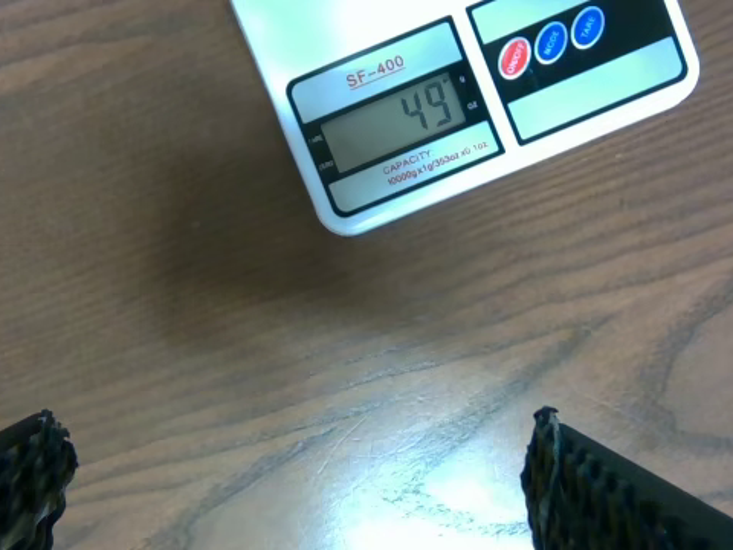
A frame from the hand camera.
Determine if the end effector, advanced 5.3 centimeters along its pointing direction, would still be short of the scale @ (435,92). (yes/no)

yes

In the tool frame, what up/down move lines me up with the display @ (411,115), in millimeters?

44 millimeters up

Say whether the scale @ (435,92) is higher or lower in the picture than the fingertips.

higher

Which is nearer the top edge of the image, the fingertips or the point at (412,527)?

the fingertips

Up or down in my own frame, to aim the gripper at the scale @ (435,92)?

up

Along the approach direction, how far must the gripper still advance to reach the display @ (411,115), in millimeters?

~121 millimeters

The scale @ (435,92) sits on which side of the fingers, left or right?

right

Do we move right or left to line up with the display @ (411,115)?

right

